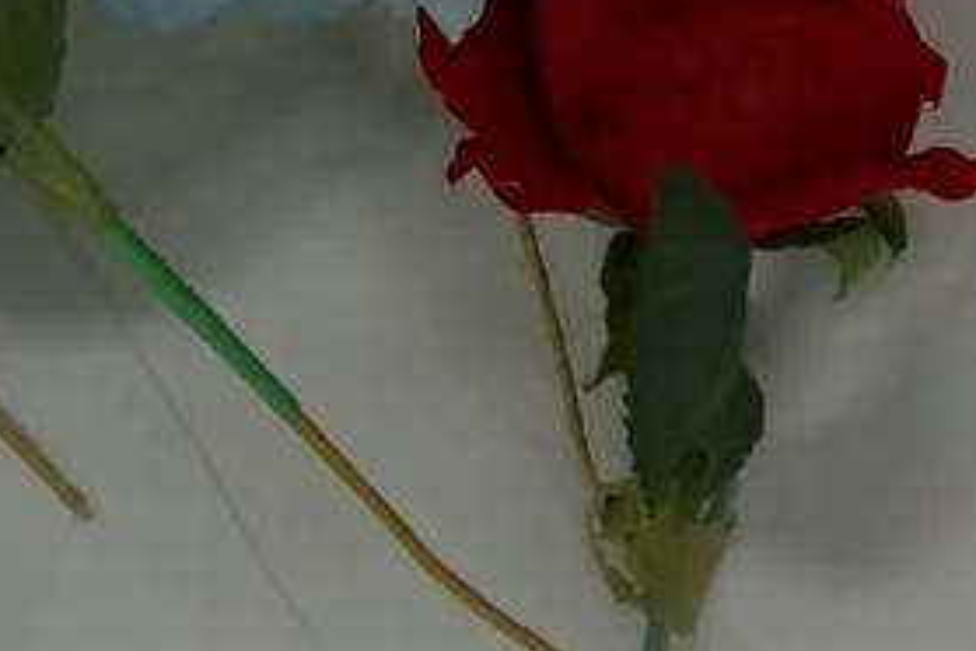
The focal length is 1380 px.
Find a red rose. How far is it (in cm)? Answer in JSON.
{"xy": [764, 26], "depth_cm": 18.1}
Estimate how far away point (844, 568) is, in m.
0.270
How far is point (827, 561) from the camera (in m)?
0.271
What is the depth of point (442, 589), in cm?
29.1
